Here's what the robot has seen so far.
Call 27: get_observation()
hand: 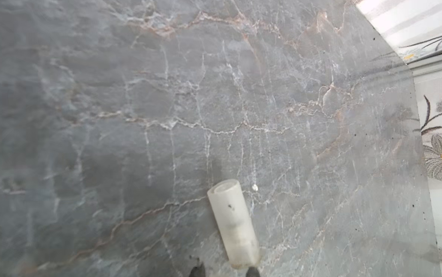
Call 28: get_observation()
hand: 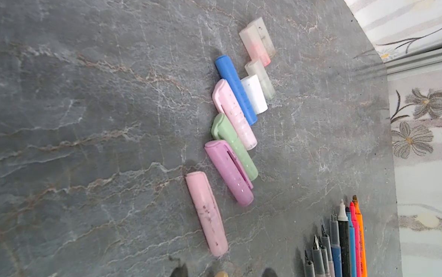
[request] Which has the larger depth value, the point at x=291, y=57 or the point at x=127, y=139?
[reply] the point at x=291, y=57
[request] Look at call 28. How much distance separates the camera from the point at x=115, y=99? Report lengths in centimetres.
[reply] 13.7 cm
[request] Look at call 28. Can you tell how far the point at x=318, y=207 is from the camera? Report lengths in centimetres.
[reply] 30.4 cm
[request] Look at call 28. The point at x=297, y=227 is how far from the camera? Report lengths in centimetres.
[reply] 26.5 cm
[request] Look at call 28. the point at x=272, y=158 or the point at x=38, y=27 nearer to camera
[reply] the point at x=38, y=27
